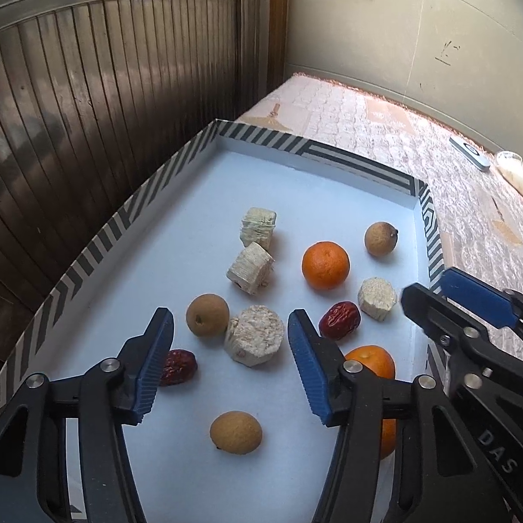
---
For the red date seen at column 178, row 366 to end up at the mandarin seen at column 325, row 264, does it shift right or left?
right
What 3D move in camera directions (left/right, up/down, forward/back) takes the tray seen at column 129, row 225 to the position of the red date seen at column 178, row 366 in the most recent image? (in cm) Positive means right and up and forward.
(4.5, -7.7, -5.4)
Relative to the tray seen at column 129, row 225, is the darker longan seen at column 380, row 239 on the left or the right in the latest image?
right
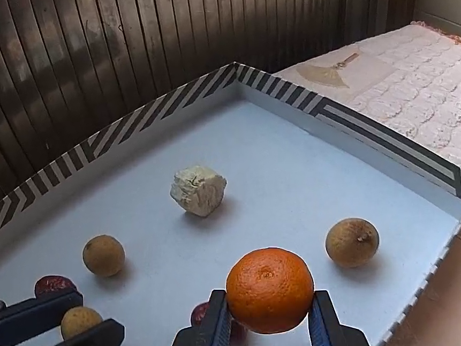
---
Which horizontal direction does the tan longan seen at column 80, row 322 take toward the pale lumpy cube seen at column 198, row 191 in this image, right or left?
right
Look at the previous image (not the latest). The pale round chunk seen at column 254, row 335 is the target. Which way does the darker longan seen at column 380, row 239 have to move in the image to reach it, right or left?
left
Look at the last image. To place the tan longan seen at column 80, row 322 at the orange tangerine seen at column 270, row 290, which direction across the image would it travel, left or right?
right
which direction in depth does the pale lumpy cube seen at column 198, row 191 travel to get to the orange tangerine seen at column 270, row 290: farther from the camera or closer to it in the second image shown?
closer
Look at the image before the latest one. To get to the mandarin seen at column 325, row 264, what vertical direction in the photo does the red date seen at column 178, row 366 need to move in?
up
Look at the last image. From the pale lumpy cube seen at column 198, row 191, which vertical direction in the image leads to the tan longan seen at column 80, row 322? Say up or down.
down
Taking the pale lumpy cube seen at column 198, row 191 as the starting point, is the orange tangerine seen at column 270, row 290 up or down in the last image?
down
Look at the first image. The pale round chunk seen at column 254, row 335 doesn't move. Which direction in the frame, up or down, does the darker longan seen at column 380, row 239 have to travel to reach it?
down
